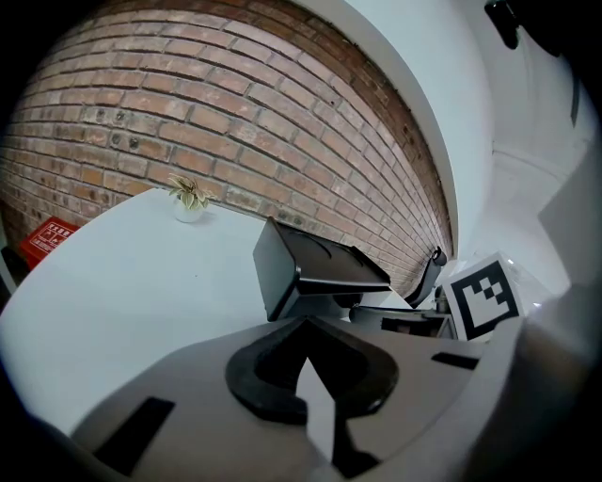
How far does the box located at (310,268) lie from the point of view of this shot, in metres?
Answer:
That's 0.167m.
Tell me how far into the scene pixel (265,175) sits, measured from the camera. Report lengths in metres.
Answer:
Roughly 0.377m.
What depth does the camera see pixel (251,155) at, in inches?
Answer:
13.3in or so.
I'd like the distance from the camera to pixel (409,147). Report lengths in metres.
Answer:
Its depth is about 0.493m.
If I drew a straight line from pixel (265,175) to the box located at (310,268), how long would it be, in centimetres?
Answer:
Somewhere around 32.9cm.
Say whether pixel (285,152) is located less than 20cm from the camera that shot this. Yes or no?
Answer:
no
